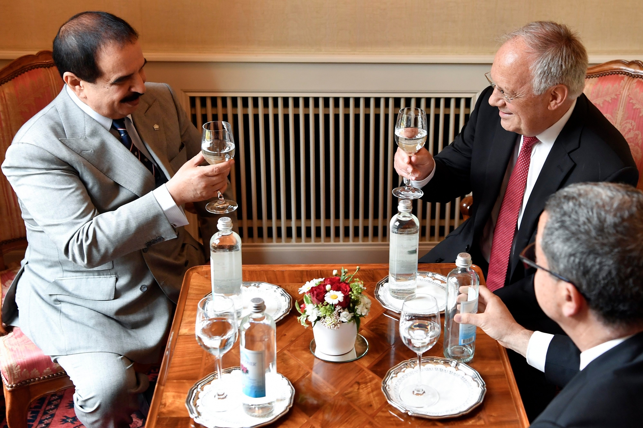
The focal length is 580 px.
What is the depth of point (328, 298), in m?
1.28
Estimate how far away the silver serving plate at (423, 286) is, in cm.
167.9
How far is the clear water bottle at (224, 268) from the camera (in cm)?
153.8
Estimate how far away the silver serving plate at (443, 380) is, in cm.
126.1
